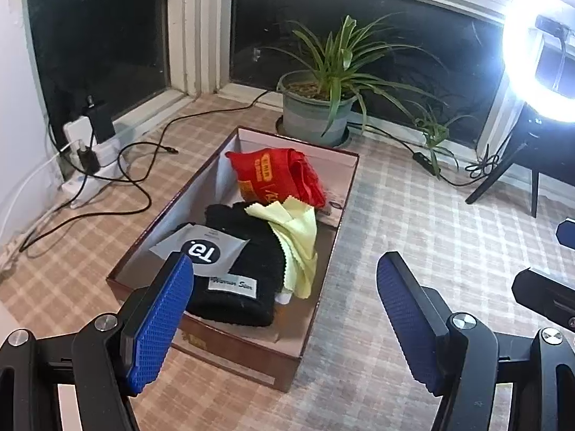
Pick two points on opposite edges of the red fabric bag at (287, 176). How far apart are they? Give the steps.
True size ~ 10.5 cm
Endpoints: (235, 172), (320, 179)
Size in pixels = sqrt((320 - 235)**2 + (179 - 172)**2) = 85 px
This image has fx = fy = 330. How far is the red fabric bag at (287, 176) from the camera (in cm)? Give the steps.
Distance from the camera = focal length * true size / size in pixels = 330 * 10.5 / 85 = 40.8 cm
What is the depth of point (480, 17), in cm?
49.2
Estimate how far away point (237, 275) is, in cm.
26.9
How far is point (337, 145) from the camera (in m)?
0.647
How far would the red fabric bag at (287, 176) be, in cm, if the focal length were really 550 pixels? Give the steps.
Distance from the camera = focal length * true size / size in pixels = 550 * 10.5 / 85 = 67.9 cm
